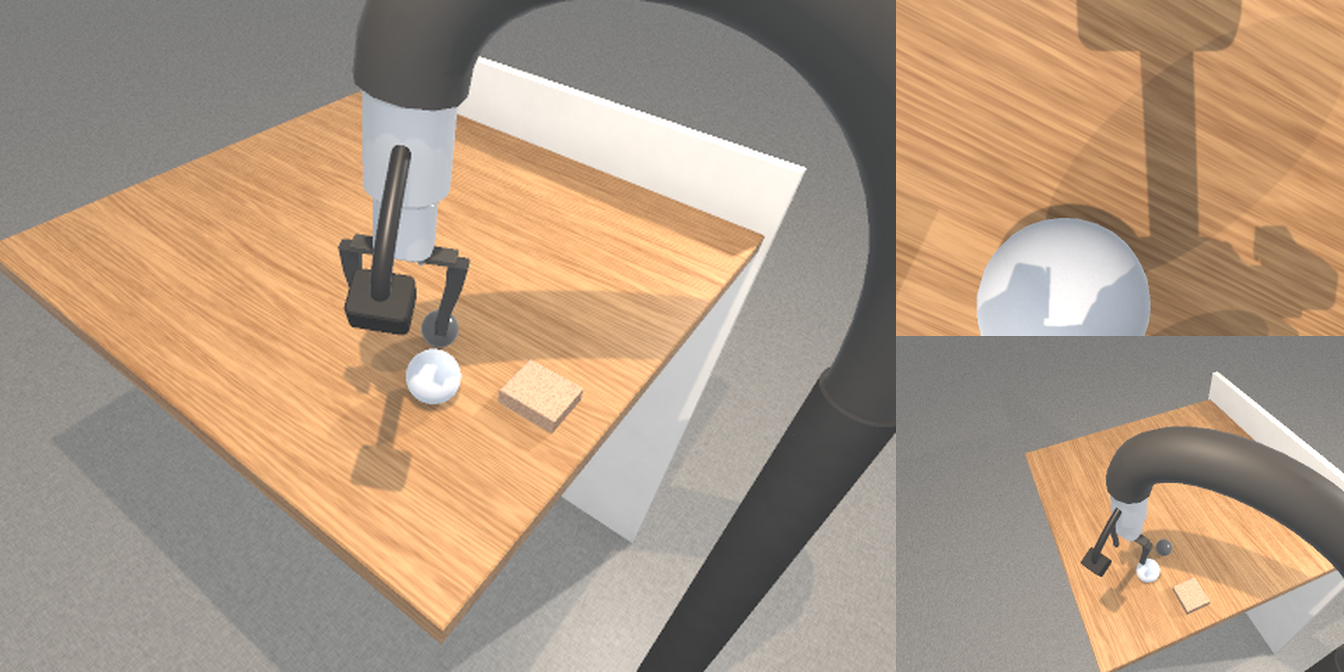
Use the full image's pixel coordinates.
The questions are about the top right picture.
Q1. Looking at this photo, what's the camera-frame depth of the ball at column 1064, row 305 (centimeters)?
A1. 20.8 cm

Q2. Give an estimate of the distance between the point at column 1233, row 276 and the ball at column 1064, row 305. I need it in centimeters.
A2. 8.2 cm

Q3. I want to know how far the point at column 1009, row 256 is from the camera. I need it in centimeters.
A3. 22.1 cm

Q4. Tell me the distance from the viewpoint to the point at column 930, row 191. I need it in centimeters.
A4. 25.1 cm

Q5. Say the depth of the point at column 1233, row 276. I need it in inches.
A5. 10.5 in

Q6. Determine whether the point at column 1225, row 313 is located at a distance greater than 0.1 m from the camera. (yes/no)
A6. yes

